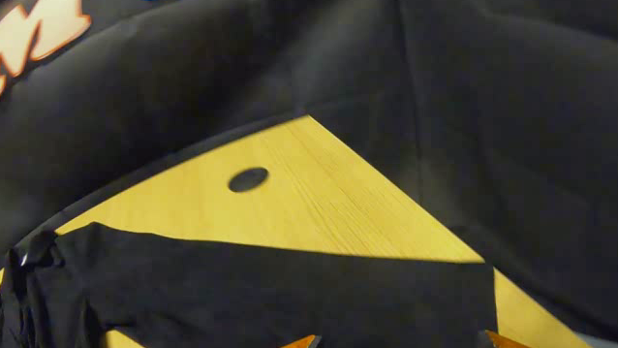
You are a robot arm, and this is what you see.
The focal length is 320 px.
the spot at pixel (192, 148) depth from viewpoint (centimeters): 68.0
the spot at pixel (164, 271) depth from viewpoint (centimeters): 27.5
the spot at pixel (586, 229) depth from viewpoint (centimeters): 46.7
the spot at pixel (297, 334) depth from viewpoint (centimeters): 18.6
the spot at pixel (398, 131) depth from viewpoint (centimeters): 89.6
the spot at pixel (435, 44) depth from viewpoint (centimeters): 67.2
